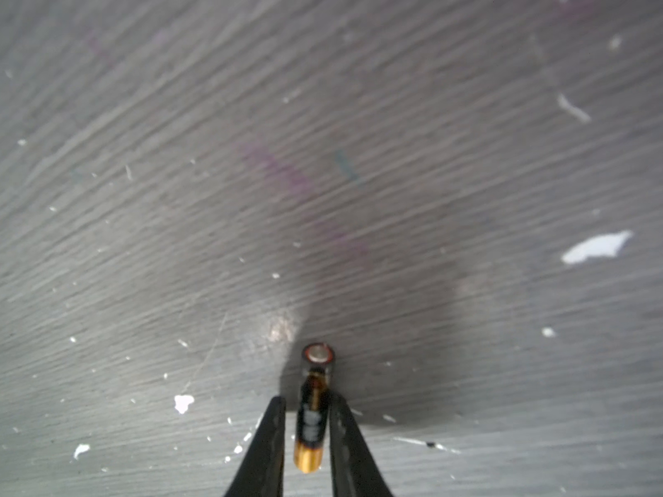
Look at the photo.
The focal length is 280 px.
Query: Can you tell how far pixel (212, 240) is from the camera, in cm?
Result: Somewhere near 8.1 centimetres.
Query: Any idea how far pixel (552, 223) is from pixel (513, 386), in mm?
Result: My estimate is 45 millimetres.
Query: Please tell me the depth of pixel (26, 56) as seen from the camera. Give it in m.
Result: Pixel (26, 56) sits about 0.070 metres away.
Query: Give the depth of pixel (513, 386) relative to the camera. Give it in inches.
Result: Roughly 3.3 inches from the viewpoint.
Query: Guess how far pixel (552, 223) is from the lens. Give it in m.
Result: Its depth is about 0.069 metres.
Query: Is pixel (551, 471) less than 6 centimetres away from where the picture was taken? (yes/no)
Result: no
